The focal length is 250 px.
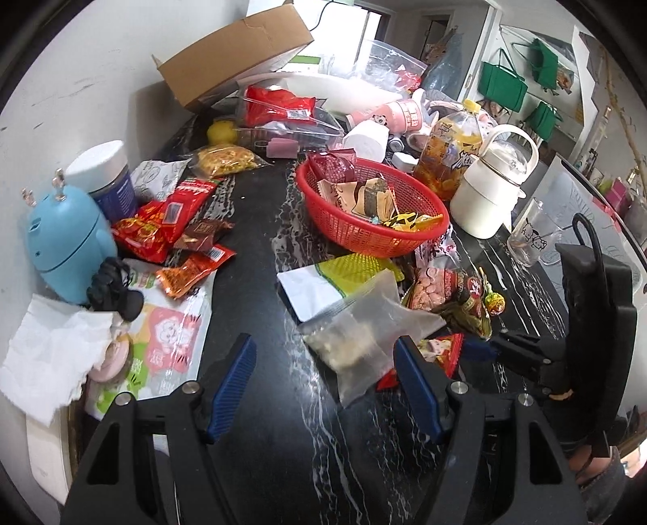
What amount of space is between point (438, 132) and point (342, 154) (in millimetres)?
189

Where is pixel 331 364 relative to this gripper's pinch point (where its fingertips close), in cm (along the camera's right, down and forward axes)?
(0.7, 2.9, 3.8)

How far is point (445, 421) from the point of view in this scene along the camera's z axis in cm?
6.0

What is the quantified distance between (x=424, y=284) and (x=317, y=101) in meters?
0.499

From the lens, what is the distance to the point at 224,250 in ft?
0.745

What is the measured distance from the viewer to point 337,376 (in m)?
0.181

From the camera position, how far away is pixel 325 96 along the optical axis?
48.4 cm

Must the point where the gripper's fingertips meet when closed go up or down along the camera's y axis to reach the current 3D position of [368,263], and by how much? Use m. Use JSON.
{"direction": "up", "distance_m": 0.045}

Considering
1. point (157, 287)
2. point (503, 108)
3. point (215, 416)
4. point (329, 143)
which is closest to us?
point (215, 416)

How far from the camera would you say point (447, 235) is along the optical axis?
281 mm

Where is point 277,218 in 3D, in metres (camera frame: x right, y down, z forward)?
(-0.053, -0.066, 0.286)

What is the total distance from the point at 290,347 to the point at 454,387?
0.140 metres

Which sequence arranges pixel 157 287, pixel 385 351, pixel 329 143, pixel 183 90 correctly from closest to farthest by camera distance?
pixel 385 351, pixel 157 287, pixel 183 90, pixel 329 143

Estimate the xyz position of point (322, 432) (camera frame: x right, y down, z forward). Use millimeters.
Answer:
(0, 113, 151)

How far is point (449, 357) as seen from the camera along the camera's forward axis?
0.168 metres

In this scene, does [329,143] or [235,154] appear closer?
[235,154]

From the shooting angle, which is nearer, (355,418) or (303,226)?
(355,418)

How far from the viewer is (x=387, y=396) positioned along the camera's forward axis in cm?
17.6

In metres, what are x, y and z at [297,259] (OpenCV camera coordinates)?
(-0.025, -0.014, 0.251)

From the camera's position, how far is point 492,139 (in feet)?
0.828

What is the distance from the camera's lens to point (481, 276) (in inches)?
11.65

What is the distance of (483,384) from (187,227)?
0.343 m

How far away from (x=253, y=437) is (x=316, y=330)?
0.096m

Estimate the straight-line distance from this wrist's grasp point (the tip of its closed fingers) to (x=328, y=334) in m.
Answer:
0.049

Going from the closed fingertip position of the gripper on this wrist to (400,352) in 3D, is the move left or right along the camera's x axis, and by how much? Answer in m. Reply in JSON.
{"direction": "right", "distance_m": 0.036}

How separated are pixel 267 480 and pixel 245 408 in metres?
0.056

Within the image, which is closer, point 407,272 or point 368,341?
point 368,341
